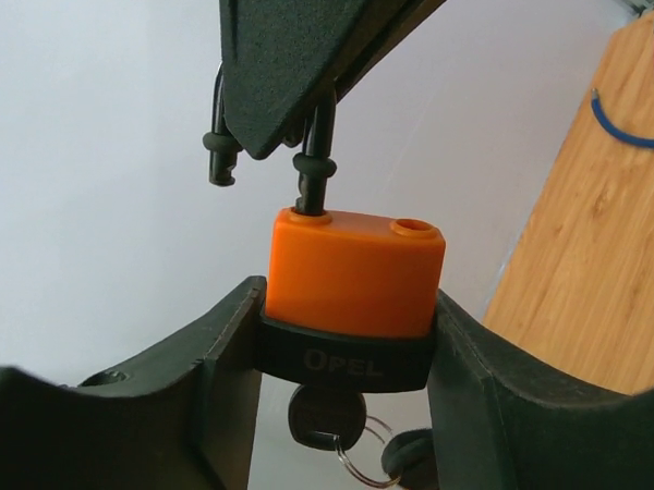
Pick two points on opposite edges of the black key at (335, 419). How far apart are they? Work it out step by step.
Physical span ≈ 2.0 cm
Endpoints: (287, 415), (364, 422)
Apparent span = √((364 − 287)² + (422 − 415)²) = 77 px
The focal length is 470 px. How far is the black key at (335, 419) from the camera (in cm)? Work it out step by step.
Distance from the camera = focal length × physical span / apparent span = 470 × 2.0 / 77 = 12.2 cm
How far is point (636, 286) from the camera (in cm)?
49.8
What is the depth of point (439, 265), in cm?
11.4
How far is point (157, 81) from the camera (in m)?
0.62
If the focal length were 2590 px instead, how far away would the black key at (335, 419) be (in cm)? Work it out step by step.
Distance from the camera = focal length × physical span / apparent span = 2590 × 2.0 / 77 = 67.3 cm
